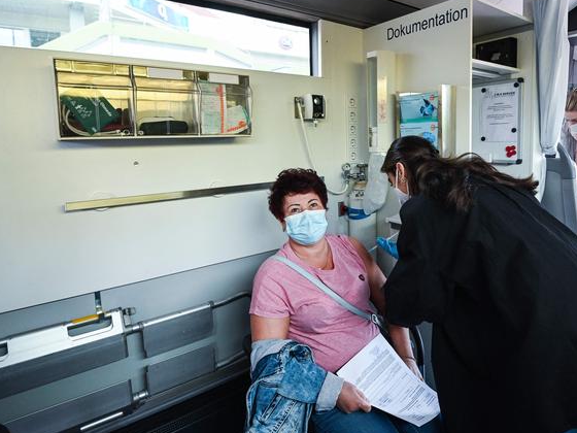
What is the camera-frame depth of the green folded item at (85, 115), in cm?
162.7
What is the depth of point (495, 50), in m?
2.383
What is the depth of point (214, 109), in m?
1.938
